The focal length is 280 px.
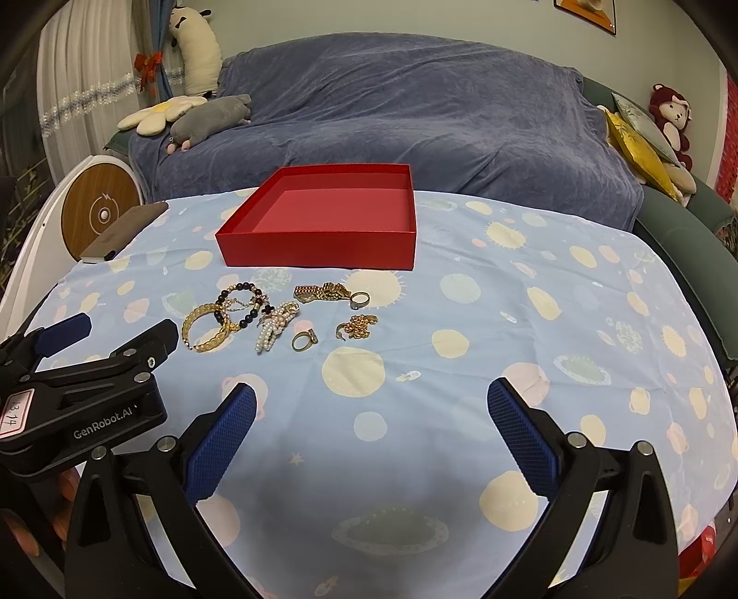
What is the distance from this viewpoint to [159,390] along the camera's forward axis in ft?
0.68

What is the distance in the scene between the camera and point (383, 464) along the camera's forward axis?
0.566 ft

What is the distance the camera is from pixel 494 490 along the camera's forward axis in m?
0.15

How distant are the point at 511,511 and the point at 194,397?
0.27 m

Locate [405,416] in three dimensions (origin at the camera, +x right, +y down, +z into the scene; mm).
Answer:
(27, 88, 200)

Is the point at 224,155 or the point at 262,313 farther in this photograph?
the point at 224,155

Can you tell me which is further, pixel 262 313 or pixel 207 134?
pixel 207 134

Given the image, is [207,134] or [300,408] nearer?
[300,408]

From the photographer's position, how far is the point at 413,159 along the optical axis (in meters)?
0.81

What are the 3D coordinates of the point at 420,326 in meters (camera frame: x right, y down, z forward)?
(0.049, 0.026, 0.265)

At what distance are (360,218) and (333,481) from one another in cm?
34.8

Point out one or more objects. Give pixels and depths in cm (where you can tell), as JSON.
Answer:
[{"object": "gold bangle", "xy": [205, 327]}, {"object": "small ring", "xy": [360, 300]}, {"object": "gold chain band", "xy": [320, 291]}, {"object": "dark bead bracelet", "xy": [240, 302]}, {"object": "gold ring", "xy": [304, 341]}, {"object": "empty red box", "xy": [318, 260], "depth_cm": 32.2}]

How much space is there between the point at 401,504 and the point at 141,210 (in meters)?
0.73

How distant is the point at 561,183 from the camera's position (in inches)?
29.67

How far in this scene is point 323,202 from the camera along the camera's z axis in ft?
1.50

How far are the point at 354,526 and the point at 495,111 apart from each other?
1.40 metres

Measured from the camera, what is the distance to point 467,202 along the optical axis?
0.46 meters

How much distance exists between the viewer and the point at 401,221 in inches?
15.72
